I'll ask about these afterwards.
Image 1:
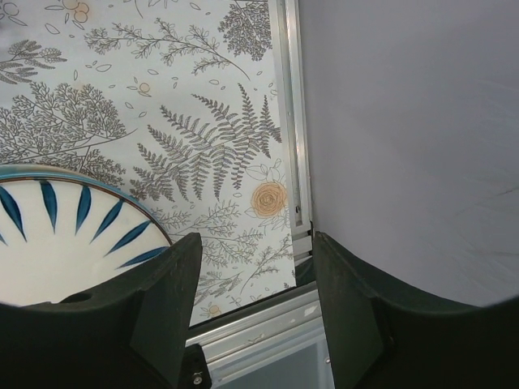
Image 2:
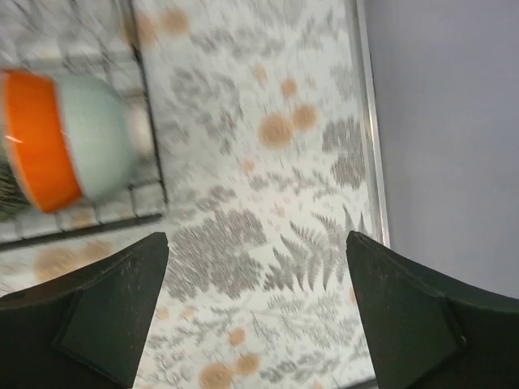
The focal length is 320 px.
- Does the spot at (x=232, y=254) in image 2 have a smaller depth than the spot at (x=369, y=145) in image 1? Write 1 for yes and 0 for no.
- 0
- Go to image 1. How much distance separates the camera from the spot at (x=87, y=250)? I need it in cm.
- 25.6 centimetres
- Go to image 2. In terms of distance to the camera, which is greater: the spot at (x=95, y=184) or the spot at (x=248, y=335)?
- The spot at (x=248, y=335)
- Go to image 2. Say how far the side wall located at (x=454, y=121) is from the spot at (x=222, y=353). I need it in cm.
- 36.5 centimetres
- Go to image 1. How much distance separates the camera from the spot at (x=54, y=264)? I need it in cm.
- 24.9 centimetres
